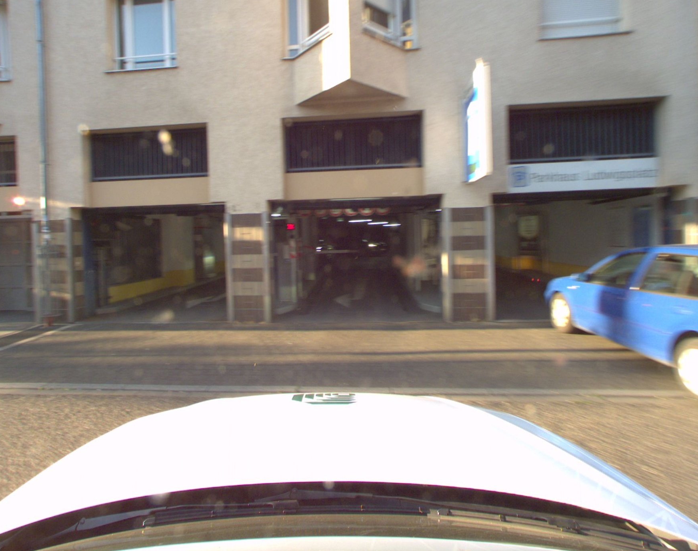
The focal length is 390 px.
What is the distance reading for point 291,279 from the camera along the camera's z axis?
8.85m

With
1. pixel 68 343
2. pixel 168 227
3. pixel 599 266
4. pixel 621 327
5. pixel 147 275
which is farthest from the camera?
pixel 147 275

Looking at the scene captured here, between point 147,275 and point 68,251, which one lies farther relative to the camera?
point 147,275

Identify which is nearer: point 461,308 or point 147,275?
point 461,308

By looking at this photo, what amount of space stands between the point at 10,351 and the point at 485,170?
7.70m

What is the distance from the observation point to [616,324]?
16.5 ft

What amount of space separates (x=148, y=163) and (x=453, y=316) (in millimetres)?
7573

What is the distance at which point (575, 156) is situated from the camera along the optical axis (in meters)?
7.09

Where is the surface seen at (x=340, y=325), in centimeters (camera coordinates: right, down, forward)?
(-19, 85, 694)

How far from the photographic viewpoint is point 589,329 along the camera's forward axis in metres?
5.65

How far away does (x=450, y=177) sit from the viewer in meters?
6.97

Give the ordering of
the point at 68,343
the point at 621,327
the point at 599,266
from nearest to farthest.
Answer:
the point at 621,327
the point at 599,266
the point at 68,343

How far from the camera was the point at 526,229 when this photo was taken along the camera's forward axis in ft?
42.8

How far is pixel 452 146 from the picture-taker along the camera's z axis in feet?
22.7

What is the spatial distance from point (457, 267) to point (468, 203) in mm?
1142

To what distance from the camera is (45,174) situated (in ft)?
22.9

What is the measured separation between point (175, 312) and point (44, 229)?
3016 millimetres

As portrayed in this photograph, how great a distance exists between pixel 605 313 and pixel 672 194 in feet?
12.1

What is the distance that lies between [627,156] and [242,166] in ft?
26.4

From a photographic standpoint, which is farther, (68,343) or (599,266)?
(68,343)

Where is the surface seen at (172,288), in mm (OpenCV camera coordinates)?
(-5355, 393, 11345)

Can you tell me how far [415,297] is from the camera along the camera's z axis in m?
8.99

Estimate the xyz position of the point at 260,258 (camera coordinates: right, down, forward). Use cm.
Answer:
(-169, -32, 716)
